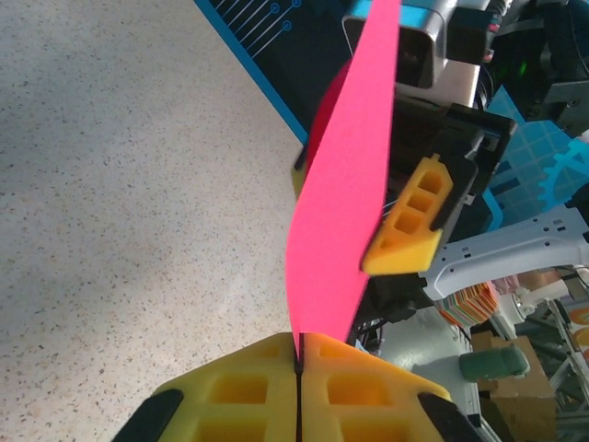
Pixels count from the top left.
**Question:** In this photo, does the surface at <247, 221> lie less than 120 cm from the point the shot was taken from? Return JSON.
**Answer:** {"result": true}

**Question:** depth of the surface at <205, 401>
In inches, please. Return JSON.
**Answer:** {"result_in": 2.4}

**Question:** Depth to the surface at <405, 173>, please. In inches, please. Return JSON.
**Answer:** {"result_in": 8.8}

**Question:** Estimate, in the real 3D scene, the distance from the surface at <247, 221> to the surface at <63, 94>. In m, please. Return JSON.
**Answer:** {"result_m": 0.252}

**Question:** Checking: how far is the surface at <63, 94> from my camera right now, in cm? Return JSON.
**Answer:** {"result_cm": 35.8}

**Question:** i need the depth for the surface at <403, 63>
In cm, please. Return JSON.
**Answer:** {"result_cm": 16.5}

